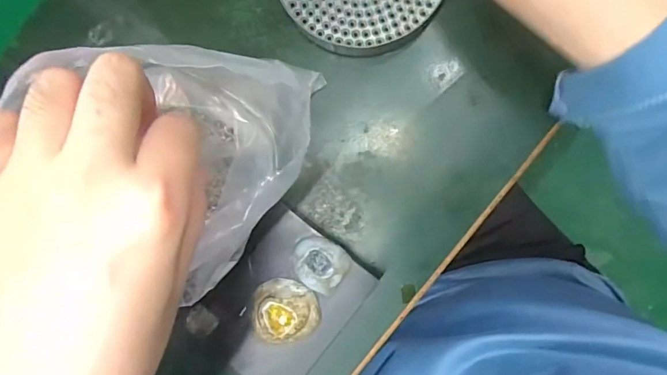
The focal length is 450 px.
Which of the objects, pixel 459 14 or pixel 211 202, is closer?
pixel 211 202

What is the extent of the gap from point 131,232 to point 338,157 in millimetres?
191

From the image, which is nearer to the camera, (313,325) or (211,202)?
(211,202)

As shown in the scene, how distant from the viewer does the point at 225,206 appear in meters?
0.246

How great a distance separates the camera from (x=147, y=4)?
318 mm

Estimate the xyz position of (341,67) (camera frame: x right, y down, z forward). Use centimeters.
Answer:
(0.6, -8.0, 30.2)

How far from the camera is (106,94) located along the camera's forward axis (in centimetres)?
15.0

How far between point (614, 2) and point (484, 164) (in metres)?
0.118

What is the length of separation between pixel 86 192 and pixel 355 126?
19.8 centimetres

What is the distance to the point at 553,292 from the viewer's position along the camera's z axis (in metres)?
0.367

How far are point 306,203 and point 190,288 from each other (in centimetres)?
10.0

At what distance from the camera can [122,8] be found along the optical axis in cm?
32.1

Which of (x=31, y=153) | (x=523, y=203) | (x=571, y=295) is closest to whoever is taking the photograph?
(x=31, y=153)

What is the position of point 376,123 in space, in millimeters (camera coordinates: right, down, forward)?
(29, -43, 306)

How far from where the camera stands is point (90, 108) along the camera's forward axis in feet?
0.489

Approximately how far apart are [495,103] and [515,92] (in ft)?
0.045

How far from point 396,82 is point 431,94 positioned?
0.024 metres

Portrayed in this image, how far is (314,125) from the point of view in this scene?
309mm

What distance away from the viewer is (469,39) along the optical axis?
29.6 cm

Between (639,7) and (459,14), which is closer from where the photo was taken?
(639,7)

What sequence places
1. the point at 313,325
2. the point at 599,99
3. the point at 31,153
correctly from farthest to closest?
the point at 313,325 > the point at 599,99 > the point at 31,153

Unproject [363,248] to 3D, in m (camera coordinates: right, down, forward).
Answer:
(0.021, 0.042, 0.311)

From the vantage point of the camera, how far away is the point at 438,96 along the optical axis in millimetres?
302
